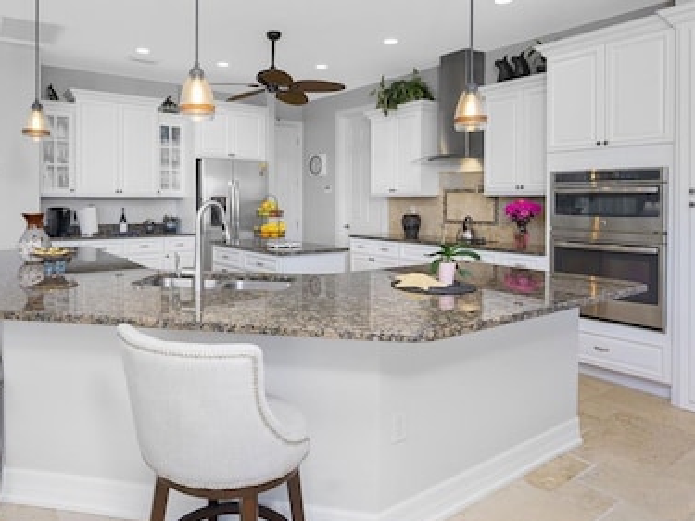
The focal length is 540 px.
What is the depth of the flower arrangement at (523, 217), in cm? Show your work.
Edges: (504, 210), (543, 210)
Physical size ≈ 31.6 cm
Size in pixels = 543 - 504 = 39 px
Distance from the camera = focal length * physical size / size in pixels = 540 * 31.6 / 39 = 437.5 cm
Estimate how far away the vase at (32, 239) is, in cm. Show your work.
Edges: (34, 211), (34, 261)
Physical size ≈ 26.1 cm
Size in pixels = 261 - 211 = 50 px
Distance from the camera = focal length * physical size / size in pixels = 540 * 26.1 / 50 = 281.9 cm
